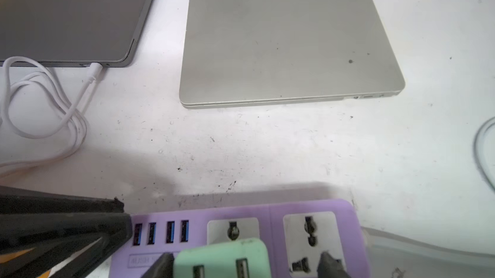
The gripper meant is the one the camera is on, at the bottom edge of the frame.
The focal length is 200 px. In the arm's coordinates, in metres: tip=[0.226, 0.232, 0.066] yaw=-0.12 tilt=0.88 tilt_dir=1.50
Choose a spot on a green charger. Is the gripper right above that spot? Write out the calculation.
Green charger: at (222, 273)
Spot straight below the gripper: (243, 263)
Error right in the picture ~ -0.007 m
Error up in the picture ~ -0.002 m
Picture right, in the arm's axes = (cos(yaw), sin(yaw)) = (cos(-0.12), sin(-0.12)) = (0.993, -0.120)
Picture up, in the arm's axes = (-sin(yaw), cos(yaw)) = (0.120, 0.993)
Move = error right * picture right + error up * picture up = -0.007 * (0.993, -0.120) + (-0.002) * (0.120, 0.993) = (-0.007, -0.001) m
Target = tip + move = (0.226, 0.232) + (-0.007, -0.001) = (0.219, 0.231) m
Distance to move = sqrt((-0.007)**2 + (-0.001)**2) = 0.007 m
Lined up (within 0.02 m)? 0.007 < 0.02, so yes
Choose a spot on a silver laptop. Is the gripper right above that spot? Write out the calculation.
Silver laptop: at (298, 44)
Spot straight below the gripper: (243, 263)
Error right in the picture ~ 0.055 m
Error up in the picture ~ 0.186 m
Picture right, in the arm's axes = (cos(yaw), sin(yaw)) = (cos(-0.12), sin(-0.12)) = (0.993, -0.120)
Picture up, in the arm's axes = (-sin(yaw), cos(yaw)) = (0.120, 0.993)
Move = error right * picture right + error up * picture up = 0.055 * (0.993, -0.120) + 0.186 * (0.120, 0.993) = (0.077, 0.178) m
Target = tip + move = (0.226, 0.232) + (0.077, 0.178) = (0.303, 0.410) m
Distance to move = sqrt(0.077**2 + 0.178**2) = 0.194 m
Lined up (within 0.02 m)? 0.194 >= 0.02, so no
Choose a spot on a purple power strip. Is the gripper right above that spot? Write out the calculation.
Purple power strip: at (133, 258)
Spot straight below the gripper: (243, 263)
Error right in the picture ~ -0.070 m
Error up in the picture ~ 0.000 m
Picture right, in the arm's axes = (cos(yaw), sin(yaw)) = (cos(-0.12), sin(-0.12)) = (0.993, -0.120)
Picture up, in the arm's axes = (-sin(yaw), cos(yaw)) = (0.120, 0.993)
Move = error right * picture right + error up * picture up = -0.070 * (0.993, -0.120) + 0.000 * (0.120, 0.993) = (-0.070, 0.008) m
Target = tip + move = (0.226, 0.232) + (-0.070, 0.008) = (0.156, 0.240) m
Distance to move = sqrt((-0.070)**2 + 0.008**2) = 0.070 m
Lined up (within 0.02 m)? 0.070 >= 0.02, so no
